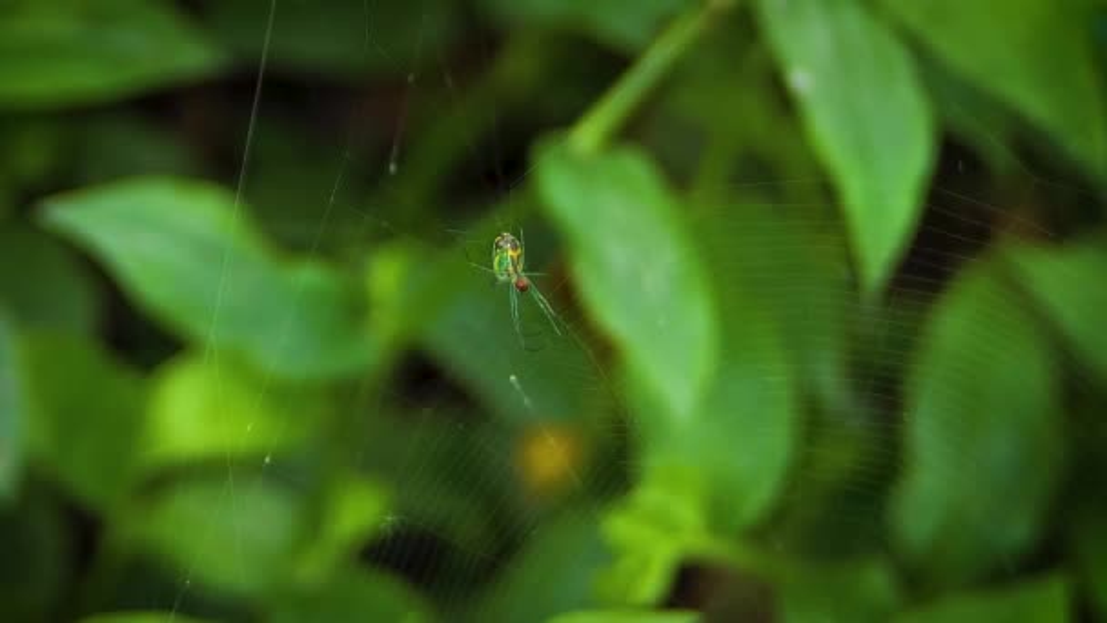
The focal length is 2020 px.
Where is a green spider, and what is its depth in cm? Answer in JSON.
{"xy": [517, 277], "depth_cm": 24.8}
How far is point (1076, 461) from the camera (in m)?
0.268
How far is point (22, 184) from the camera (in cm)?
29.5
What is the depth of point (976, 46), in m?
0.233
